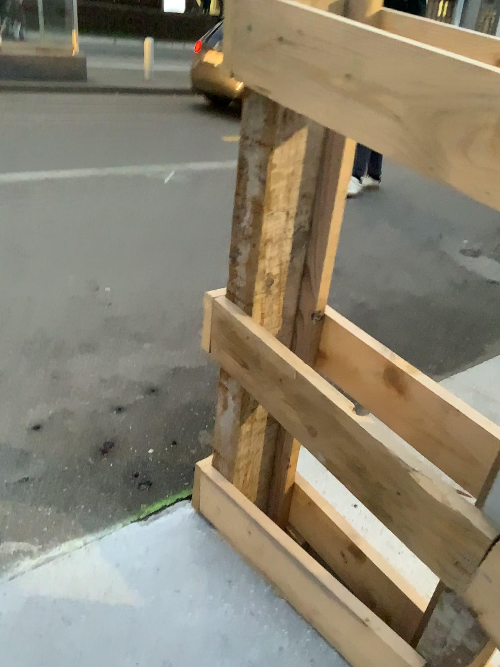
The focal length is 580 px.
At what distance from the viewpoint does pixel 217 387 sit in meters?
1.20

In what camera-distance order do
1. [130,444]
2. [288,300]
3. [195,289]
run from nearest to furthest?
[288,300], [130,444], [195,289]

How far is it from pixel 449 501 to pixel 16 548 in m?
0.94

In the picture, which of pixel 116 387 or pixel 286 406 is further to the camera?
pixel 116 387

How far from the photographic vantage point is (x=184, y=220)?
11.7ft

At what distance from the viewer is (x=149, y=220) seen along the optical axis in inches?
139

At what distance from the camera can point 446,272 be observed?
10.2 ft

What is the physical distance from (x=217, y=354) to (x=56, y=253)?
210 centimetres

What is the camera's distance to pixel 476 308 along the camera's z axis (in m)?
2.65

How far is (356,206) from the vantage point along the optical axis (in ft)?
13.1

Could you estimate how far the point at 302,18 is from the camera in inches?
30.1

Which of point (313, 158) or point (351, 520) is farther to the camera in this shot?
point (351, 520)

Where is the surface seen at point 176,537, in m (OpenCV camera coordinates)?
(-0.17, 0.46, 1.32)

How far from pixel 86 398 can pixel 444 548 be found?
1.26 metres

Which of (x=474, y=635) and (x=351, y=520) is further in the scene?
(x=351, y=520)

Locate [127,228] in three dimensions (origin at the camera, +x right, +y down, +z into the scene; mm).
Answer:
(-715, -612, 3376)

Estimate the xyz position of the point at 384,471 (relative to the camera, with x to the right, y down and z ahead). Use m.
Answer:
(0.20, 0.20, 0.86)

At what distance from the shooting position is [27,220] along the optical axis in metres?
3.43

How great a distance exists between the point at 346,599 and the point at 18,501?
803 millimetres

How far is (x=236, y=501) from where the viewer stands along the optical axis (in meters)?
1.24

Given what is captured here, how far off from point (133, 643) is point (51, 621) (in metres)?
0.17

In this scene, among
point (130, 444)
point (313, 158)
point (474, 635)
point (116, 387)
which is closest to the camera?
point (474, 635)

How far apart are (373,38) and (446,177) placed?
20 cm
